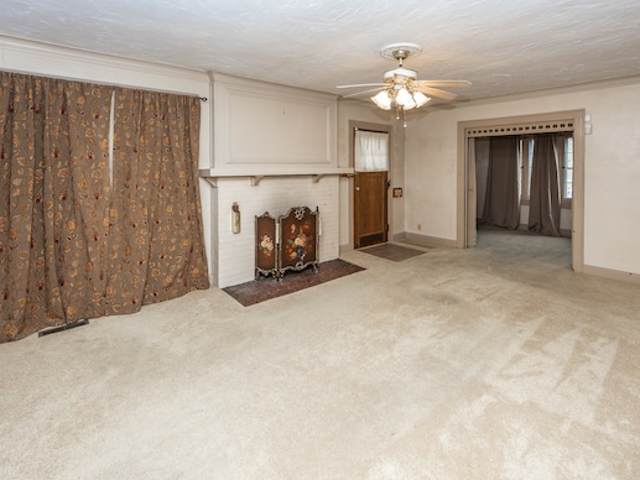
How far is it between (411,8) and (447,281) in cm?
310

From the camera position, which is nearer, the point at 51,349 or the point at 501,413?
the point at 501,413

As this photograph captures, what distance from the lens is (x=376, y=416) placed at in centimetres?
217

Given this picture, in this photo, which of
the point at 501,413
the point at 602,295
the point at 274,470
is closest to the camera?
the point at 274,470

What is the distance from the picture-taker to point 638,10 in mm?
2570

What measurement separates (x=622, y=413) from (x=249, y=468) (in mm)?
2063

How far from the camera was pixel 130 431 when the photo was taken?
2.10m

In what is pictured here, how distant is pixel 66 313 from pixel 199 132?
2.25 metres

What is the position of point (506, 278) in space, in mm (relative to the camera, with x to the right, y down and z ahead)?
(2337, 487, 4727)

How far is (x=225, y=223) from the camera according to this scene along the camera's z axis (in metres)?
4.55

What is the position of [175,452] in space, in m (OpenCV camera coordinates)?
(-0.72, 1.06, 1.94)

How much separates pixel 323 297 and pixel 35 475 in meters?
2.78

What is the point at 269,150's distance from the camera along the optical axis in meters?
4.89

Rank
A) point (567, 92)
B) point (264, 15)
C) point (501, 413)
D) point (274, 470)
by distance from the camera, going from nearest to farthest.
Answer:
point (274, 470)
point (501, 413)
point (264, 15)
point (567, 92)

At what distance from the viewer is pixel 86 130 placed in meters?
3.53

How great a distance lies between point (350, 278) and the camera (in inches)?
191

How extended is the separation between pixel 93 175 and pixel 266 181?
193 centimetres

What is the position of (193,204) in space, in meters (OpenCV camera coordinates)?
(-1.40, -0.39, 4.31)

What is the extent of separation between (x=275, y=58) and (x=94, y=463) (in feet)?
11.2

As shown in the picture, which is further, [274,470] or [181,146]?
[181,146]

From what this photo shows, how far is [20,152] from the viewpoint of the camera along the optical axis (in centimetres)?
323

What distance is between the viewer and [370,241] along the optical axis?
21.9 ft

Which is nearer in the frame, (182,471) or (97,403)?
(182,471)
